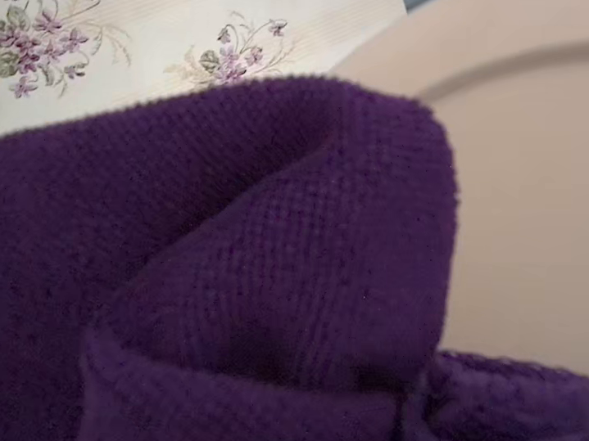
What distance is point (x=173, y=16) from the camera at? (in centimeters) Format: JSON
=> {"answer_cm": 65.2}
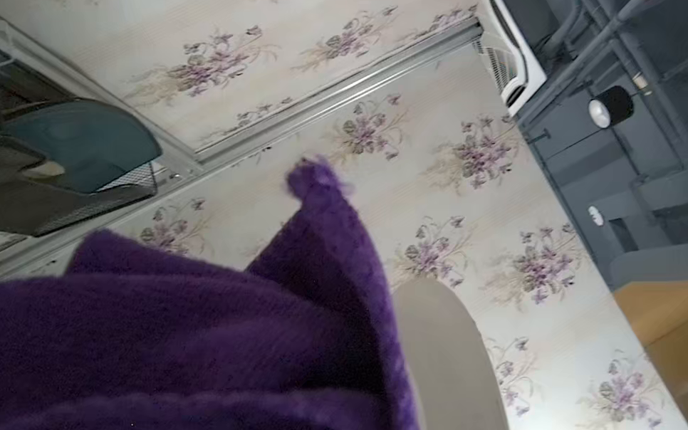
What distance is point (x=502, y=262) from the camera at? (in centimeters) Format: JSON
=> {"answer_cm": 82.4}
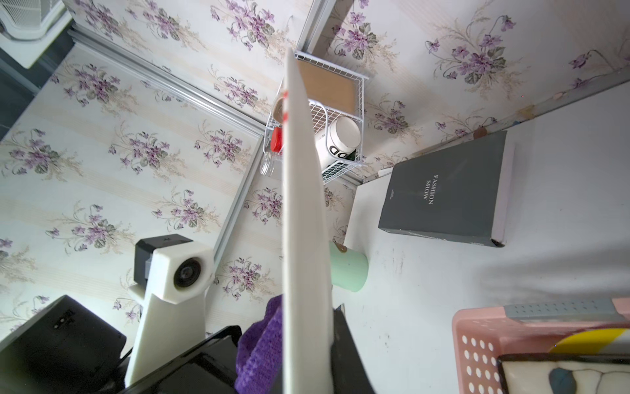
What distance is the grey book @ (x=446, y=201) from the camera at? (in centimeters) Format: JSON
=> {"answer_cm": 41.7}
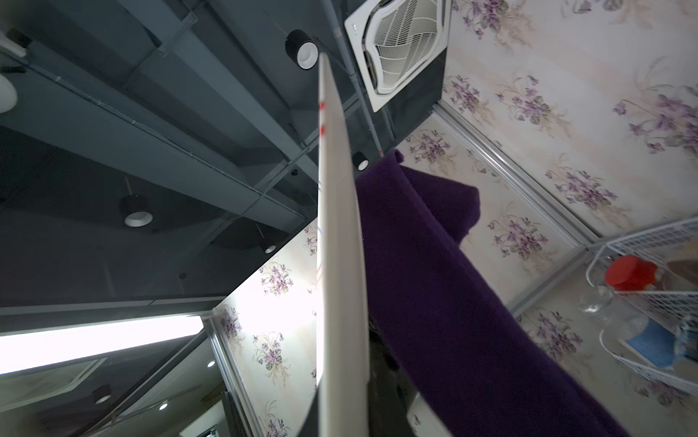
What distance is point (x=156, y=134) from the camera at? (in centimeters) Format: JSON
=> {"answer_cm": 175.9}
